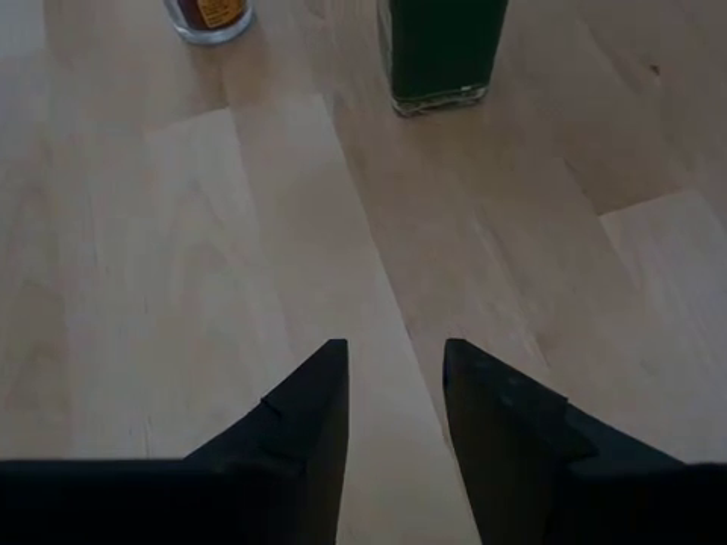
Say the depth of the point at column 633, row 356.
175 mm
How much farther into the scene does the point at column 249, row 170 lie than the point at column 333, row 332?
30 mm
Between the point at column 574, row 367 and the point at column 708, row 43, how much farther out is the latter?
52 mm
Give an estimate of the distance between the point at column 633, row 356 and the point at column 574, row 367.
21 mm
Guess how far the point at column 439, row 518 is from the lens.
158 mm
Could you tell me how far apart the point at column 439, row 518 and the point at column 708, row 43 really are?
236 mm
